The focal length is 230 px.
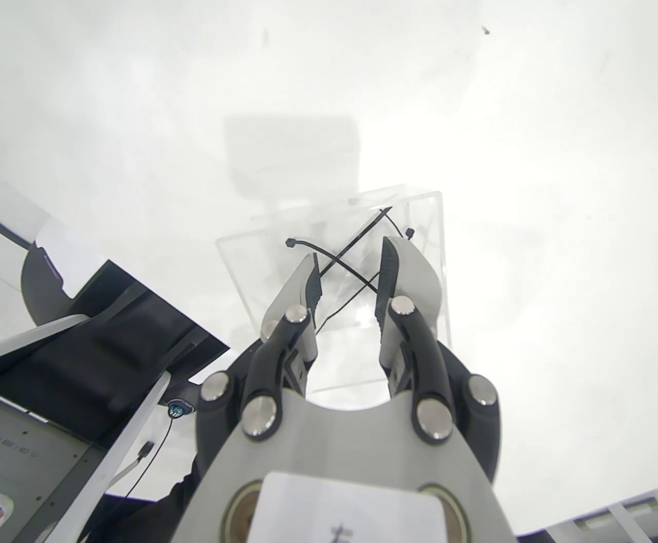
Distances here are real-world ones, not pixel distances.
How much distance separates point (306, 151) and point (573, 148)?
0.143 m

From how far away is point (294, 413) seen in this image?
5.9cm

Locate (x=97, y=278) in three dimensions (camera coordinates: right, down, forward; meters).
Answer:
(-0.520, 0.052, 0.475)

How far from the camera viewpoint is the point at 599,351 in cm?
17.4

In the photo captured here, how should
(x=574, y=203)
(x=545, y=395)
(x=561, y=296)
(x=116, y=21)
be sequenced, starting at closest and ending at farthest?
1. (x=116, y=21)
2. (x=574, y=203)
3. (x=561, y=296)
4. (x=545, y=395)

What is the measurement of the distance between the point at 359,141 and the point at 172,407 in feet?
2.644

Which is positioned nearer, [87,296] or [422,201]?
[422,201]

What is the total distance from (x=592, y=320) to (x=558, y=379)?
2.30 inches

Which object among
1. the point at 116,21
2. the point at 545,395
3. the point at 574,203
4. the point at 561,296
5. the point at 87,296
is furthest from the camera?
the point at 87,296

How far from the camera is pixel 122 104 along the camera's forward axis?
11.3 centimetres

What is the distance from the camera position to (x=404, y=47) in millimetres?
107

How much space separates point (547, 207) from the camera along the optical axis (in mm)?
134

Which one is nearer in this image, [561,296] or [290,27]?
[290,27]

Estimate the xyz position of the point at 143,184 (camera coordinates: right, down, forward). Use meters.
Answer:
(-0.114, -0.038, 0.127)

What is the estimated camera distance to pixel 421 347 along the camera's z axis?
71mm

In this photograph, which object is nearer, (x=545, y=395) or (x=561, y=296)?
(x=561, y=296)

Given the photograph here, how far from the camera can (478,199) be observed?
0.433 ft

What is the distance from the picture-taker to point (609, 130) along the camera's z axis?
0.391 ft

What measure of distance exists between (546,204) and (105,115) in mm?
241

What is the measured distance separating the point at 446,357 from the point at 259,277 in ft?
0.384

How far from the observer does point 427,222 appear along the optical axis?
0.137m

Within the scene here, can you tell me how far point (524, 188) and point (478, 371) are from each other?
139 millimetres

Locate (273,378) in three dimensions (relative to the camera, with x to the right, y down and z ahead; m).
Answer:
(-0.021, 0.035, 0.064)
